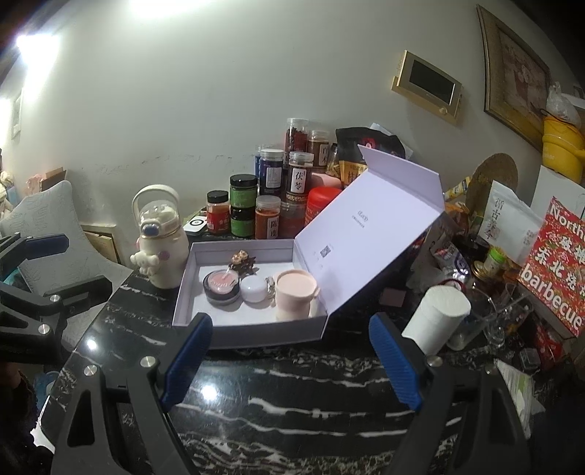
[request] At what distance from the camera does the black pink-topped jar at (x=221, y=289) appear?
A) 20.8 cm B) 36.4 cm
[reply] B) 36.4 cm
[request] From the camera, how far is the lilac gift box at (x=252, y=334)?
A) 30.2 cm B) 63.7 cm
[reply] A) 30.2 cm
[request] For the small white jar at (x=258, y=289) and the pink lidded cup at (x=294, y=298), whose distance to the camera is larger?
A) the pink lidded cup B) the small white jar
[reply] B) the small white jar
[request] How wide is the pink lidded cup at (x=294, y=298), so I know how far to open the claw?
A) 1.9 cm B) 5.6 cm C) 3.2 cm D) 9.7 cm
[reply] B) 5.6 cm
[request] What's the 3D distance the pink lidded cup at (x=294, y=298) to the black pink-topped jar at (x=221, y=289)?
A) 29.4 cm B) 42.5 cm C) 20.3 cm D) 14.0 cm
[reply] D) 14.0 cm
